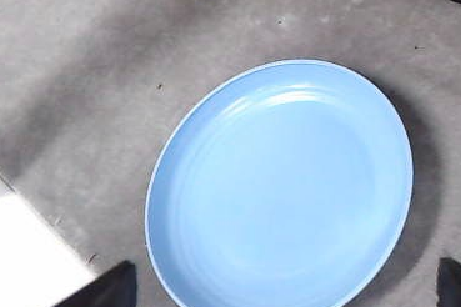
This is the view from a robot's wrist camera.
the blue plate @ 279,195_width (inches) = 7.7
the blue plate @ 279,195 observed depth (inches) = 15.6
